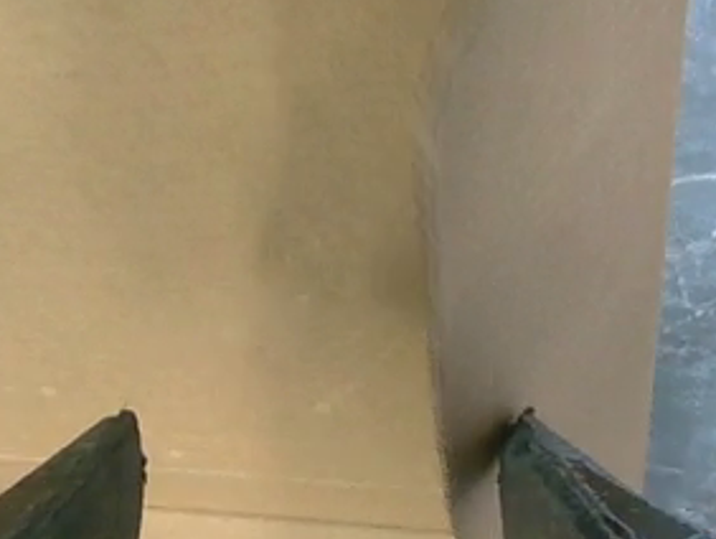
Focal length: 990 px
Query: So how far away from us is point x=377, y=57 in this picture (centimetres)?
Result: Approximately 14.3 centimetres.
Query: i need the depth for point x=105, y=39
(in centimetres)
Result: Approximately 14.7 centimetres.
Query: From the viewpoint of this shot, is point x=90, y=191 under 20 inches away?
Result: Yes
